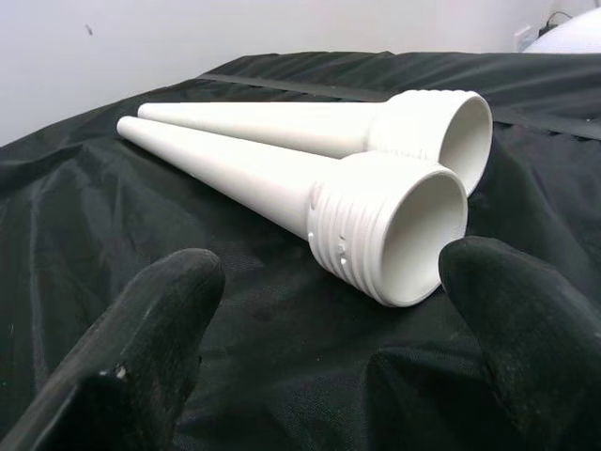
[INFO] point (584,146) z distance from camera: 6.6 inches.
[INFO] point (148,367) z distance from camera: 2.4 inches.
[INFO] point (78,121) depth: 19.3 inches.
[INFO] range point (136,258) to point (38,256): 3.3 inches.
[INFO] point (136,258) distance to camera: 8.0 inches.
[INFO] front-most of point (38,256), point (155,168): Point (38,256).
